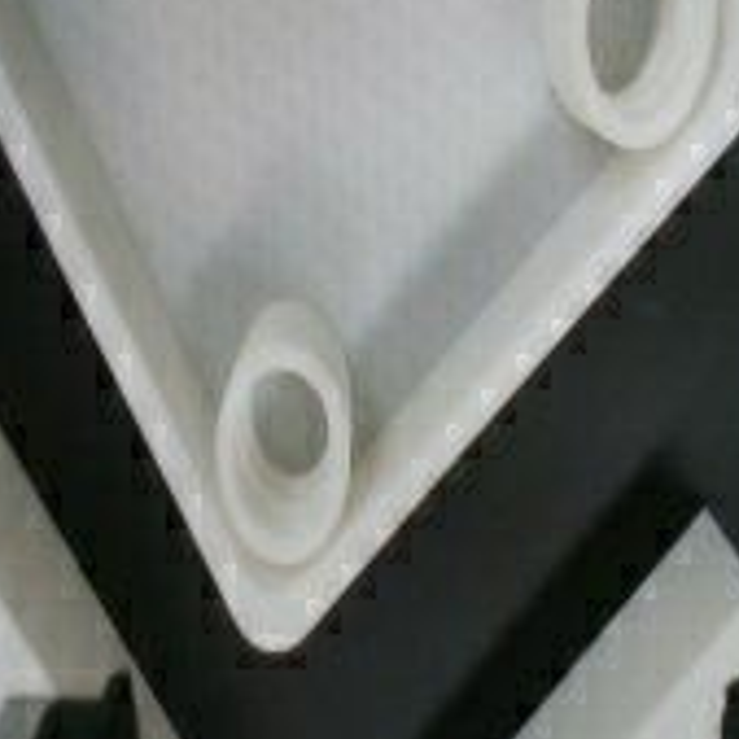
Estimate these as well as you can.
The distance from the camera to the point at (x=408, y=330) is 193 millimetres.
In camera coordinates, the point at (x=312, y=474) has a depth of 192 millimetres.
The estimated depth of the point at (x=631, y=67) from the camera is 182 millimetres.
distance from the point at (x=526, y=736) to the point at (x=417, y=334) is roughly 80 millimetres
